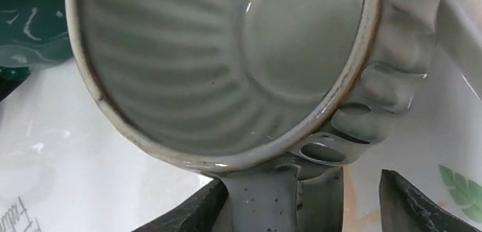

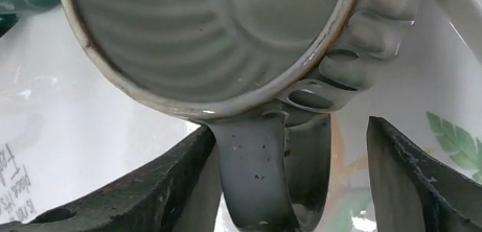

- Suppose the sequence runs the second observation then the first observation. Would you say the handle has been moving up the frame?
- no
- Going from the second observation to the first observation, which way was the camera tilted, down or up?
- up
